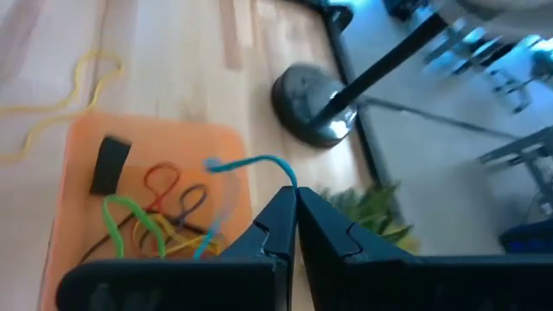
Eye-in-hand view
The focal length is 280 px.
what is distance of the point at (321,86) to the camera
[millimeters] 397
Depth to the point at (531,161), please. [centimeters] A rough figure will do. 245
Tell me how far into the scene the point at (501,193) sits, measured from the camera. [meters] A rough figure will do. 2.40
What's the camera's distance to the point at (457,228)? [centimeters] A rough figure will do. 190
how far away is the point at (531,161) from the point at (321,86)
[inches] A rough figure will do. 118
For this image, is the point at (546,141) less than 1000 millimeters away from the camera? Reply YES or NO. NO
